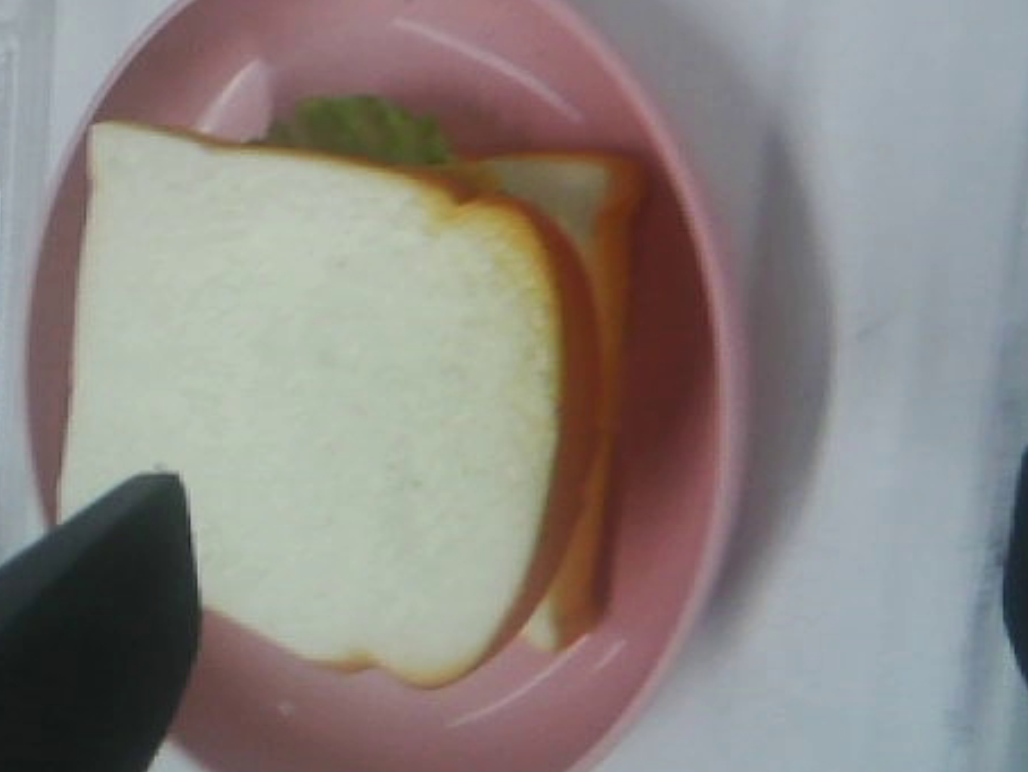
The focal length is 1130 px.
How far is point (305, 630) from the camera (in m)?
0.242
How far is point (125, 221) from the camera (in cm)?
26.2
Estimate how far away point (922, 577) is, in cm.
24.0
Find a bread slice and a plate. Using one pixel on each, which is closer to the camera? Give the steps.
Bread slice: at (350, 343), depth ≈ 23.7 cm
Plate: at (420, 21), depth ≈ 27.5 cm
Depths: 23.7 < 27.5
Answer: bread slice
